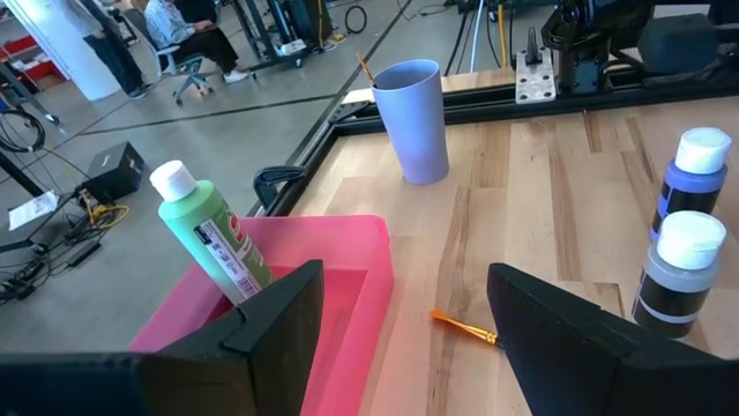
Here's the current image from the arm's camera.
If someone wants the gripper to back off from the green bottle @ column 209, row 237, which way, left or right, should they move it in the camera's view?

right

Which side of centre would the green bottle @ column 209, row 237 appear on in a copy of this photo wrongly mirrored left-to-right once, right or left?

right

